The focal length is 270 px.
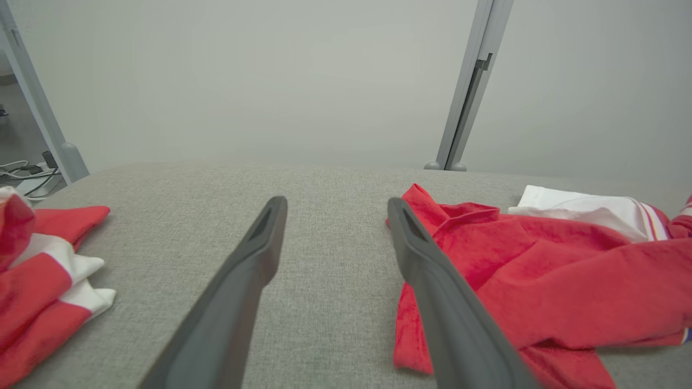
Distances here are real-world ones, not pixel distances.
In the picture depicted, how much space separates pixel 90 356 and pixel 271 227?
0.168 meters

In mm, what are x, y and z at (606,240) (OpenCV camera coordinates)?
(227, 46, 220)

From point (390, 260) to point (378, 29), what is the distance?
1.619 feet

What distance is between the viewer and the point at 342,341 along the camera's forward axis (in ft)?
0.533

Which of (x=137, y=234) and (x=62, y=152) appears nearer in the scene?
(x=137, y=234)

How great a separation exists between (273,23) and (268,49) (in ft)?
0.166

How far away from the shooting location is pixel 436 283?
68mm

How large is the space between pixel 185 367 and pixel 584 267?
9.45 inches

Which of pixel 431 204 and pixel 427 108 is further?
pixel 427 108

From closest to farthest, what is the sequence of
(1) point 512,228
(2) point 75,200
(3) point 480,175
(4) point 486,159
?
(1) point 512,228 → (2) point 75,200 → (3) point 480,175 → (4) point 486,159

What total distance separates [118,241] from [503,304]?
1.004 ft

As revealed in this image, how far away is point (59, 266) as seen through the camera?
0.537 ft

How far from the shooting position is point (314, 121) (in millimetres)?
634

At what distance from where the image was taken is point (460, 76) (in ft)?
1.892

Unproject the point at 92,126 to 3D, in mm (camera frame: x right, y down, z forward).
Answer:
(-643, -156, 651)

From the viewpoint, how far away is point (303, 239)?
23.7 centimetres

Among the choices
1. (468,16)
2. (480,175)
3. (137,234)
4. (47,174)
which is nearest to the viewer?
(137,234)

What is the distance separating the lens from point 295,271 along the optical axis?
205 millimetres

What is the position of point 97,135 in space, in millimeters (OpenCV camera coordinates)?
(-645, -135, 666)

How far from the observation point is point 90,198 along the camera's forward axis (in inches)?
11.42

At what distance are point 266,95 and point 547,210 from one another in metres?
0.564

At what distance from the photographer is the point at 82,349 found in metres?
0.151
